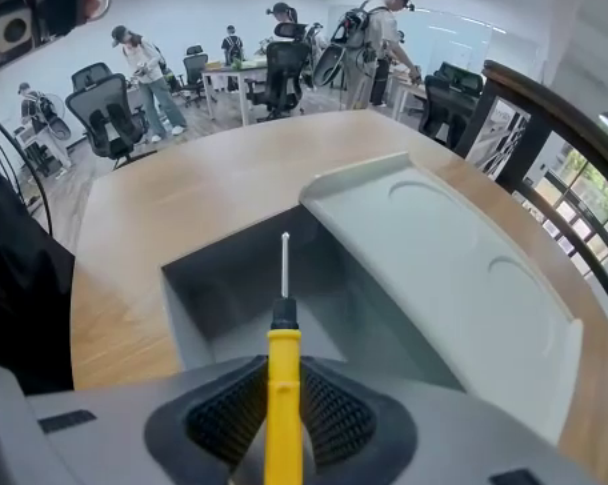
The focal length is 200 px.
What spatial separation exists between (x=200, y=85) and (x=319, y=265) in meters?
4.596

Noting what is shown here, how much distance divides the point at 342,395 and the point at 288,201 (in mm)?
232

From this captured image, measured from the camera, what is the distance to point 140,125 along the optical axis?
138.3cm

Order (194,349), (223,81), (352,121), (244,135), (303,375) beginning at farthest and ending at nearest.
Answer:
(223,81), (352,121), (244,135), (194,349), (303,375)

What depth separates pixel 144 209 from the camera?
9.49 inches

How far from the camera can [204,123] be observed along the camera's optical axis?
2.666m

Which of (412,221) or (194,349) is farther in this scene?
(412,221)

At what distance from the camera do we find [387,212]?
15.3cm

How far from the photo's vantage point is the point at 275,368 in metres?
0.096

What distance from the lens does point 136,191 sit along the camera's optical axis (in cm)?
26.9

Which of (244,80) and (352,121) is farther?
(244,80)

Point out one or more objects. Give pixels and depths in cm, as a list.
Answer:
- grey box (242,277): 17.7 cm
- screwdriver (283,407): 8.7 cm

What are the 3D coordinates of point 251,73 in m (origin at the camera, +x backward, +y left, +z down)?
(-1.708, 0.496, -1.750)

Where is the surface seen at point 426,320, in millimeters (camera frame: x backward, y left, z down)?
(-103, -71, 43)

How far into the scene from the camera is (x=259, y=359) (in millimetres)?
94

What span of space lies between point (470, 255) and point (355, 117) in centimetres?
55.1

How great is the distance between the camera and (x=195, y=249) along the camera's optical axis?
0.433 feet

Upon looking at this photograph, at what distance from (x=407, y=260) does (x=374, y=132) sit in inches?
18.09
